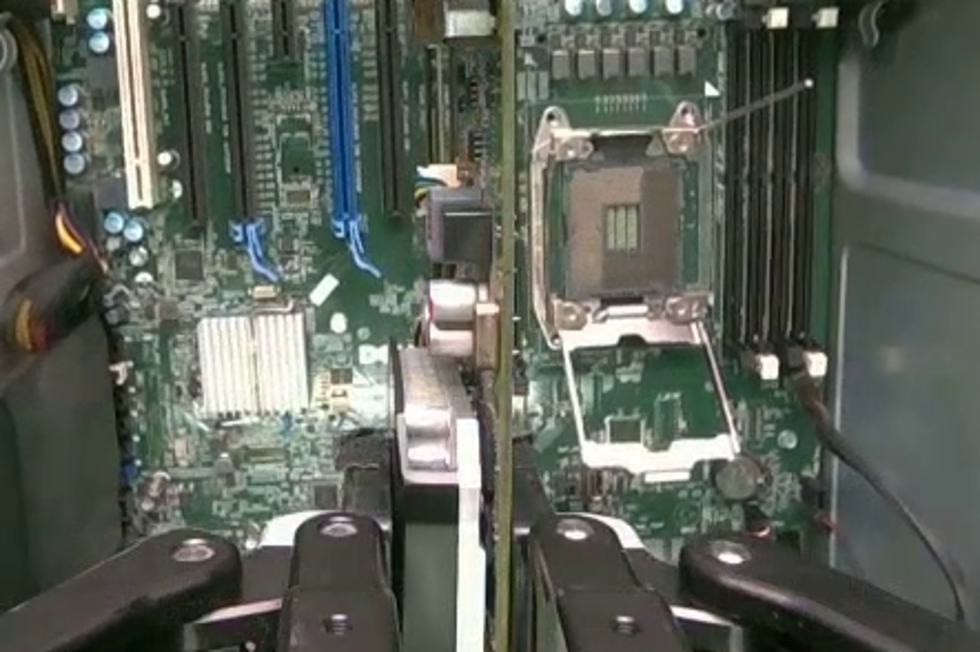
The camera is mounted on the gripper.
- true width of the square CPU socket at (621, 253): 49 mm
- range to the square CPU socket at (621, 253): 369 mm
